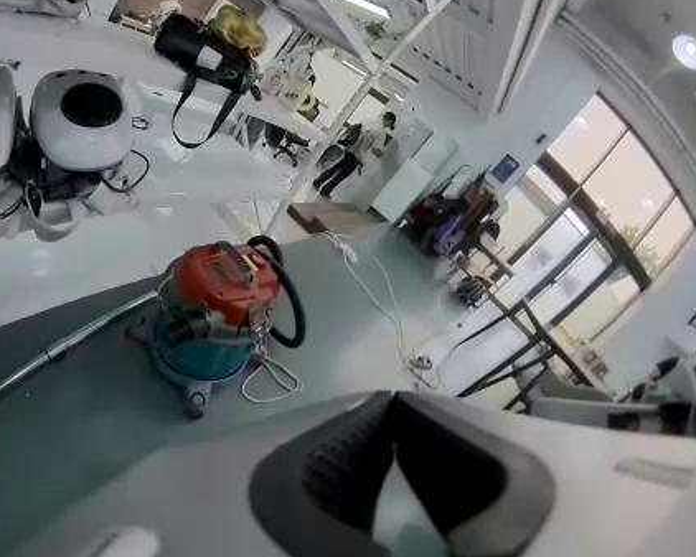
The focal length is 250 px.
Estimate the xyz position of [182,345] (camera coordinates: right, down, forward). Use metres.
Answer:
(-0.445, 0.178, 0.613)

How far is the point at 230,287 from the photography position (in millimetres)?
561

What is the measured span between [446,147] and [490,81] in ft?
4.297

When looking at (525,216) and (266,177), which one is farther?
(525,216)

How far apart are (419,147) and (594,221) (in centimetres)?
350.9

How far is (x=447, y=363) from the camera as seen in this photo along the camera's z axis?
176.2 cm

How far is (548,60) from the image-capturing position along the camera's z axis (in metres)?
2.498

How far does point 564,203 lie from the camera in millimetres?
3280

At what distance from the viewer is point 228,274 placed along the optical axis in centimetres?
58.3

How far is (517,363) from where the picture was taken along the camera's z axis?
1.310 m

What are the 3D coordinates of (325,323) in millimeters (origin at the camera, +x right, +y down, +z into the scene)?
(-122, 246, 1348)

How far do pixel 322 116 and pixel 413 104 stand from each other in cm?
169.6

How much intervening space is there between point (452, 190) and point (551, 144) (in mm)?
1996

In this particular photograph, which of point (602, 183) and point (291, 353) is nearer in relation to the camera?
point (291, 353)

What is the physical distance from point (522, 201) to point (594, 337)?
10.572 ft

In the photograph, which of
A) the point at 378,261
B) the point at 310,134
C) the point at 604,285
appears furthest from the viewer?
the point at 604,285

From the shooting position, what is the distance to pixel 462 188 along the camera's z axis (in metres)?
3.414

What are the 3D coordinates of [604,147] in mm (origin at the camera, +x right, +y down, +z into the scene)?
(4461, -2348, 2669)

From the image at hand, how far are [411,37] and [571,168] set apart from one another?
13.949 ft

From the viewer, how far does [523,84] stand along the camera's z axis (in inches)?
111.83

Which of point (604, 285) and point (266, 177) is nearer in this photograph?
point (266, 177)

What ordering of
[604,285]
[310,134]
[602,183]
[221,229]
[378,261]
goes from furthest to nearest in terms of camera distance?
[604,285]
[602,183]
[378,261]
[221,229]
[310,134]

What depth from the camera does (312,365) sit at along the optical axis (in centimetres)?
110.0
